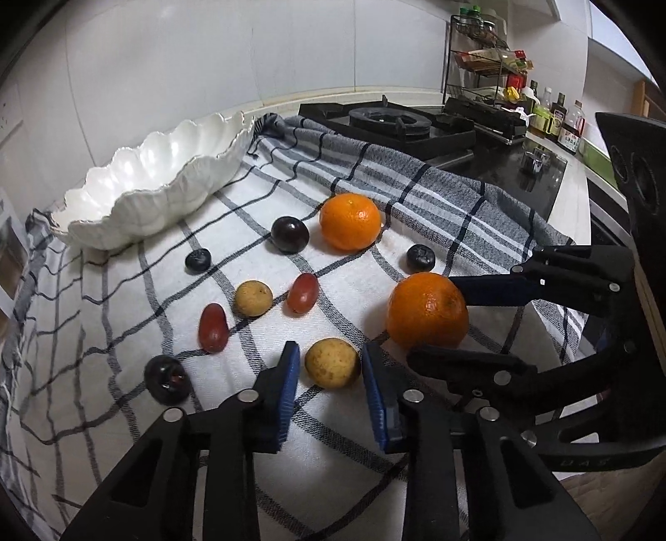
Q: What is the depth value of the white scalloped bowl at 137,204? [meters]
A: Roughly 0.150 m.
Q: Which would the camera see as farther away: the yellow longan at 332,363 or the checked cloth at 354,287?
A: the checked cloth
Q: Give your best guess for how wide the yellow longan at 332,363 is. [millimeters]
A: My estimate is 26 mm.
